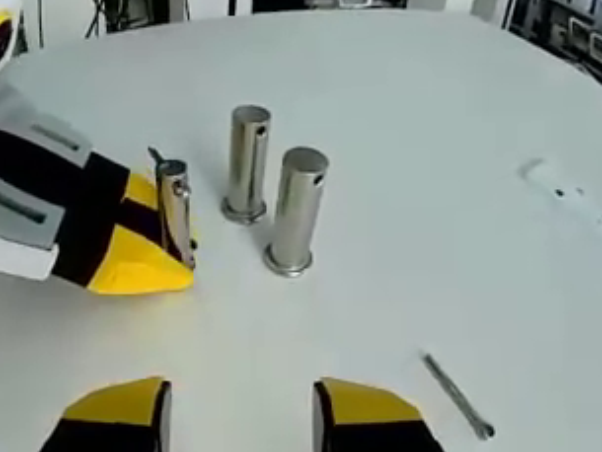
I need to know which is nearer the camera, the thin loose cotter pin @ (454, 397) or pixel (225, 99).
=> the thin loose cotter pin @ (454, 397)
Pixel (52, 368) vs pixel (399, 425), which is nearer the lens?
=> pixel (399, 425)
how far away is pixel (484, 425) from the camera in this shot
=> 6.4 in
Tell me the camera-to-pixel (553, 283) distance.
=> 9.4 in
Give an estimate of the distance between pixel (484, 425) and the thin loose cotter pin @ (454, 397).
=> 0.8 in
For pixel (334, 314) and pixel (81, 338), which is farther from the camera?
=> pixel (334, 314)
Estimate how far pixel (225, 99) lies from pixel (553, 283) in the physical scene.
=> 11.8 in
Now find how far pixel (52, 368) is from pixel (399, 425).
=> 5.8 in
